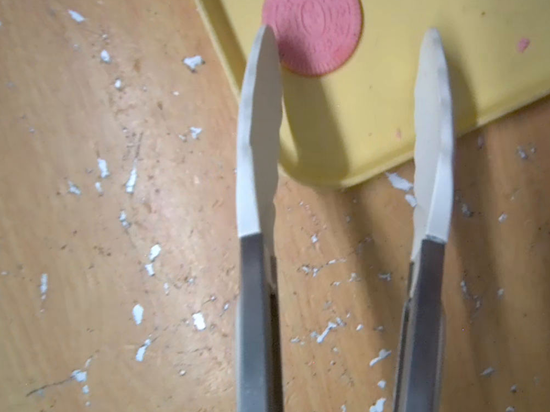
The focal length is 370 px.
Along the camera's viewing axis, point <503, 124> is sixteen centimetres out.
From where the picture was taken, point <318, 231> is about seventeen centimetres away.
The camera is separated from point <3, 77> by nineteen centimetres.
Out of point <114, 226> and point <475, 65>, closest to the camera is point <475, 65>.
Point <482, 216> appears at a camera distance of sixteen centimetres.
